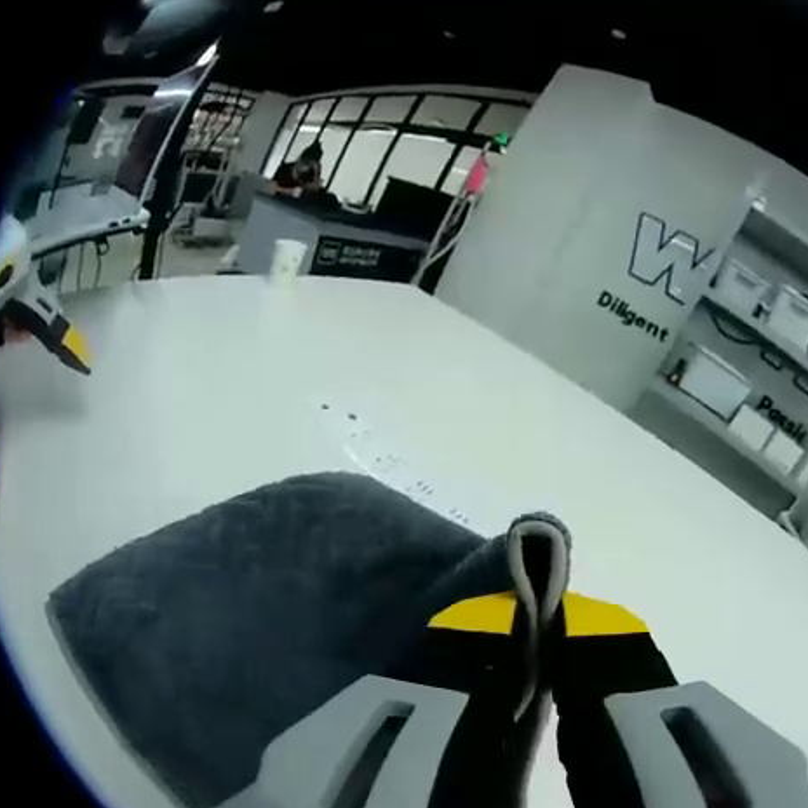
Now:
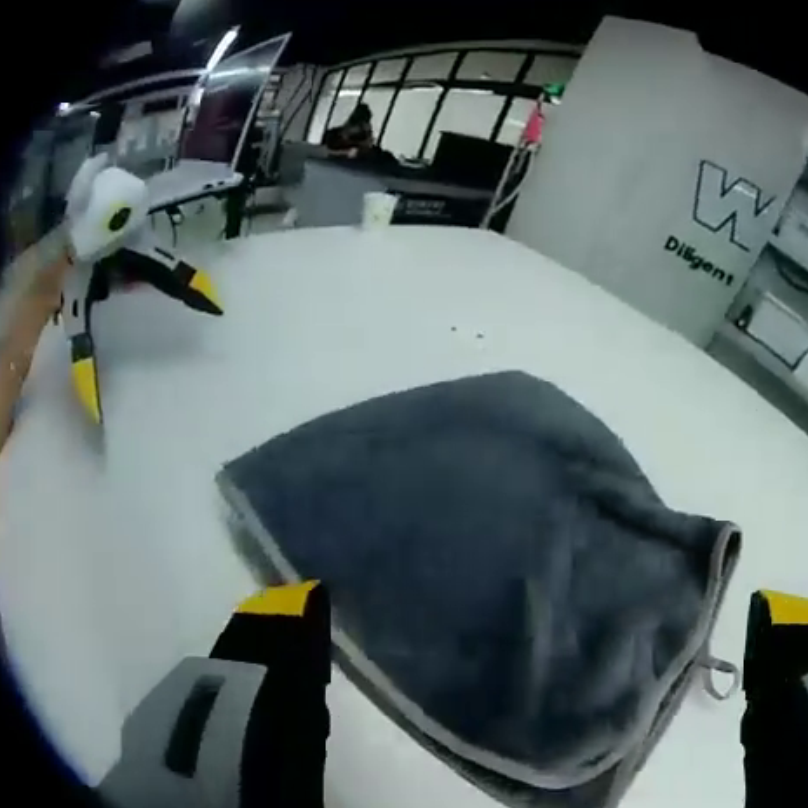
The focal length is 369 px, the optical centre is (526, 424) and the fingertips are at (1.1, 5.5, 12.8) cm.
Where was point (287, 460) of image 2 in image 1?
[110, 587]
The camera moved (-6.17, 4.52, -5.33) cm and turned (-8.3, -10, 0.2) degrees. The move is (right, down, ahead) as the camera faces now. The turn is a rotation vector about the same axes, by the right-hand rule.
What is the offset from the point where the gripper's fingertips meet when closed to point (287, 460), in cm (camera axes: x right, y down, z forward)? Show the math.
Match in image 1: (110, 587)
Lens distortion: too large to triangulate
Depth by eye ≈ 16.5 cm
Right of the camera ≈ -12.7 cm
Down from the camera ≈ 1.9 cm
From the fingertips = (right, down, depth) - fingertips = (-12.7, 1.9, 16.5) - (1.1, 5.5, 12.8) = (-13.8, -3.6, 3.7) cm
Would the fingertips close on that exact spot? no
